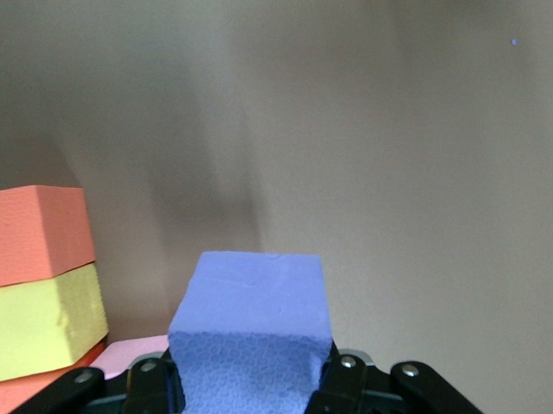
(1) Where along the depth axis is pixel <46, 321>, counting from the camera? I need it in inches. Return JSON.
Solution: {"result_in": 8.2}
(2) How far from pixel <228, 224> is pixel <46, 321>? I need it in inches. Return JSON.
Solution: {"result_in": 5.5}
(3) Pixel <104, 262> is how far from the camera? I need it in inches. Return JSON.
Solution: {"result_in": 10.7}
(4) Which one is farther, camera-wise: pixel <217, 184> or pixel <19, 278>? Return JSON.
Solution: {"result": "pixel <217, 184>"}
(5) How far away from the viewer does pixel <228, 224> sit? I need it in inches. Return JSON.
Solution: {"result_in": 11.1}
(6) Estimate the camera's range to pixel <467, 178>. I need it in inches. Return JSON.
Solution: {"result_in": 11.9}
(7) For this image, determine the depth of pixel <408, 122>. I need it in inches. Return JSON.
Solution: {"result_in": 11.7}
